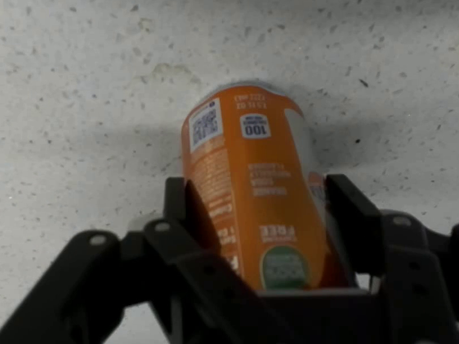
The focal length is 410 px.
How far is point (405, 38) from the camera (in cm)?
16.3
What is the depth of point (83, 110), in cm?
17.8
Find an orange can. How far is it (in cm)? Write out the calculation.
Location: (258, 152)
Endpoints: (195, 209), (321, 176)
Span in pixels = √((321 - 195)² + (209 - 176)²) = 130 px
Real span ≈ 4.7 cm
Depth = focal length × real span / span in pixels = 410 × 4.7 / 130 = 14.8 cm
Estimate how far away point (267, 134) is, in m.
0.150
